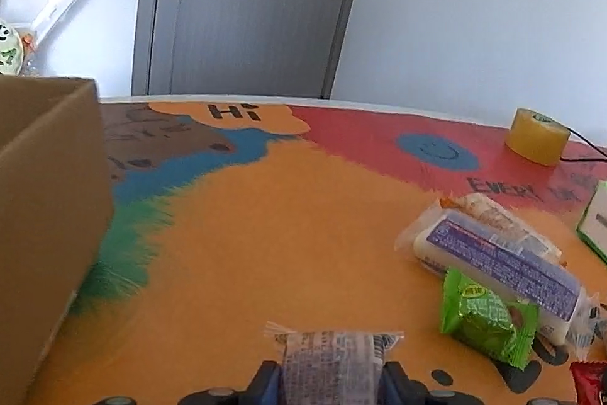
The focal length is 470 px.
For the green packet @ 478,319, the width is 3.1 cm.
Seen from the camera, the green packet @ 478,319 lies at a depth of 23.8 cm.
